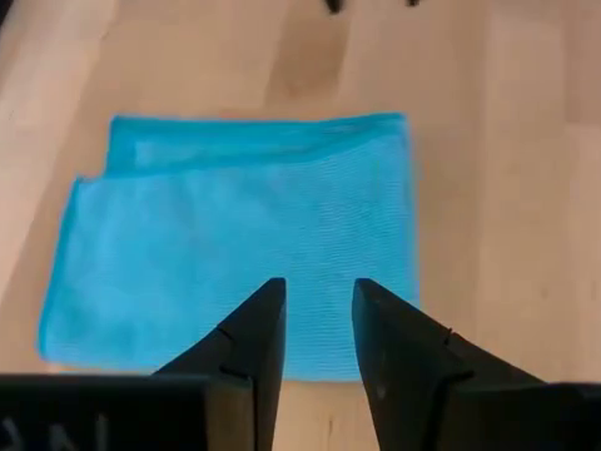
What's the z-distance of the spot at [508, 206] from the camera? Reply in plain English.

Somewhere near 0.237 metres.

The spot at [299, 206] — depth? Reply in plain English.

Looks like 0.248 metres.

Work out how far the spot at [160, 87] is from the camera's viewpoint. Reply in plain English.

The camera is 0.294 metres from the spot at [160, 87].

Tell me which of the spot at [549, 348] and the spot at [203, 50] is more distant from the lens. Reply in plain English.

That's the spot at [203, 50].

I want to know how far the spot at [30, 123] is from the camera. Reply in plain English.

0.296 metres, roughly.

Give me the depth of the spot at [165, 188]. Reply in plain English.

Looks like 0.260 metres.

